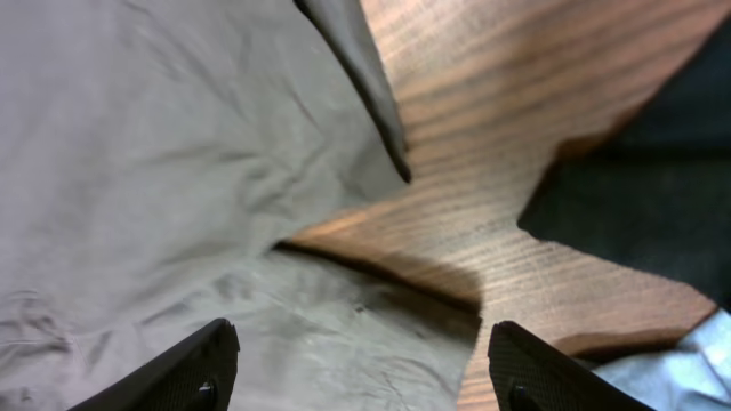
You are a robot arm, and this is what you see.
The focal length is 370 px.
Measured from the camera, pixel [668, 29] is 12 cm away.
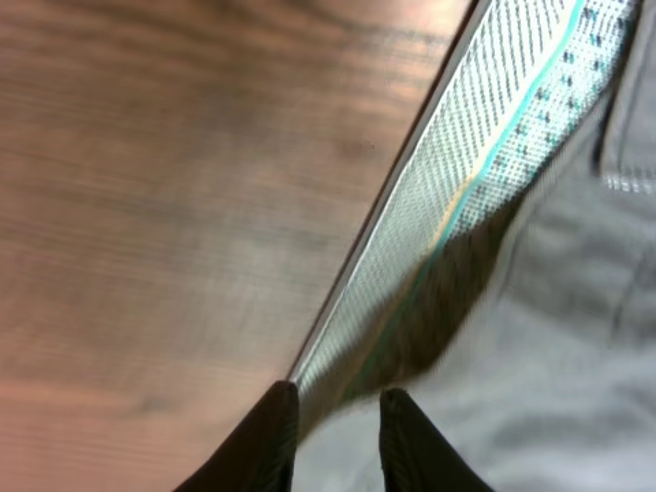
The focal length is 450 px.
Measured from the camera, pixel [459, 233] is 14 cm away.
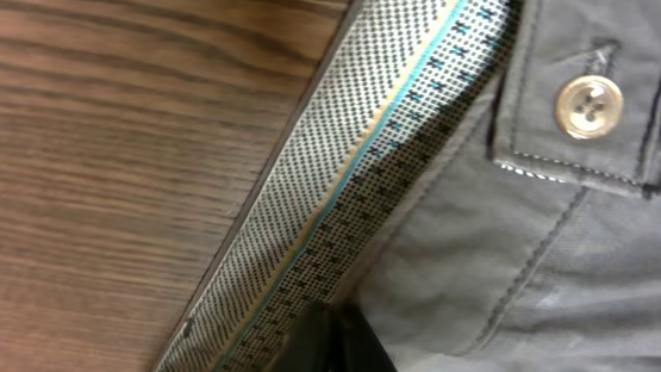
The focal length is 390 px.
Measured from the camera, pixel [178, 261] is 14 cm away.
